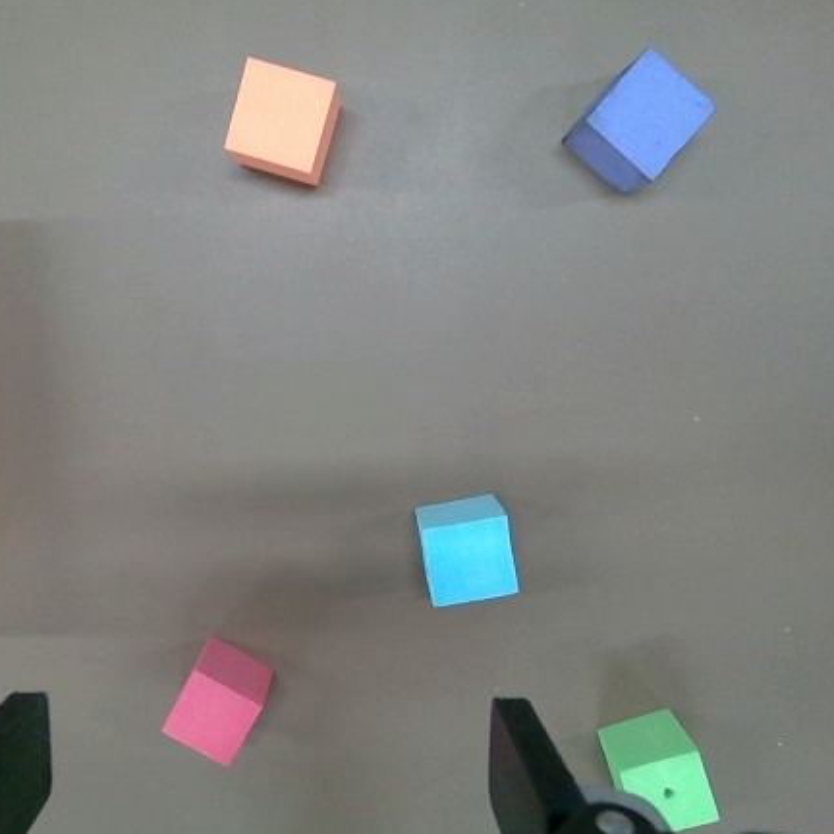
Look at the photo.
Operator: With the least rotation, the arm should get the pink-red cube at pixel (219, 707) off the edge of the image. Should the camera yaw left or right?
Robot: right
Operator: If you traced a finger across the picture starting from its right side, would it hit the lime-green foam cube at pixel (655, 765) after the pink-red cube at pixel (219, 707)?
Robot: no
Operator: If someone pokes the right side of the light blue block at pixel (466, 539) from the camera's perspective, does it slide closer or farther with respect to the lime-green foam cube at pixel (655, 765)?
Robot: farther
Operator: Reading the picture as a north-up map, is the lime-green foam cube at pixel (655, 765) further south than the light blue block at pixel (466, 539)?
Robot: yes
